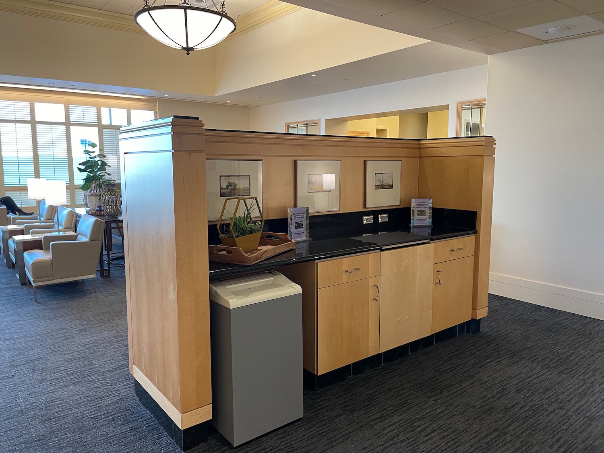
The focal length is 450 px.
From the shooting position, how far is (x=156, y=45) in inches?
355

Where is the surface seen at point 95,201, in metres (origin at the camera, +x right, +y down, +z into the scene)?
(-2.92, -0.36, 6.33)

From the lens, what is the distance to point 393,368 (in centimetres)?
316

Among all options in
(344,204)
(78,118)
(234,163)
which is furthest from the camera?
(78,118)

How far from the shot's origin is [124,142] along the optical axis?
2.68 meters

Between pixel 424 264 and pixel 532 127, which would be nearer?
pixel 424 264

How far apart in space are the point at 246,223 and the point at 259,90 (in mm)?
7276

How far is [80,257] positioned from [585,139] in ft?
17.7

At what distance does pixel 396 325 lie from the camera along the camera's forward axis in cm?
320

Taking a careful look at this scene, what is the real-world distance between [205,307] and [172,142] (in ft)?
2.69

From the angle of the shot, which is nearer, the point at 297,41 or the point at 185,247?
the point at 185,247

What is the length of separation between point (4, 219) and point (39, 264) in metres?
3.38

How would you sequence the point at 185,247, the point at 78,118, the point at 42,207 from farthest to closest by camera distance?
the point at 78,118, the point at 42,207, the point at 185,247

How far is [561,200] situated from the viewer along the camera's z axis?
450 cm

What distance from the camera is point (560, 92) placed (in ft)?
14.5

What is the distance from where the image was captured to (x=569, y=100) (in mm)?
4371

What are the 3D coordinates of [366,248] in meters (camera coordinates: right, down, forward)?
(0.42, 0.14, 2.91)

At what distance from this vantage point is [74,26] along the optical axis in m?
8.05

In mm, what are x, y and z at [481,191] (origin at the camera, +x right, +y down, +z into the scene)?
(1468, -287, 3666)

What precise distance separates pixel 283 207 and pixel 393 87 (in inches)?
218

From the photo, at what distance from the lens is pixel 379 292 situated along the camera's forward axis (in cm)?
303

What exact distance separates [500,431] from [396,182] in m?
2.16

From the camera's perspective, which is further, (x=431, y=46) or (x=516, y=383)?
(x=431, y=46)
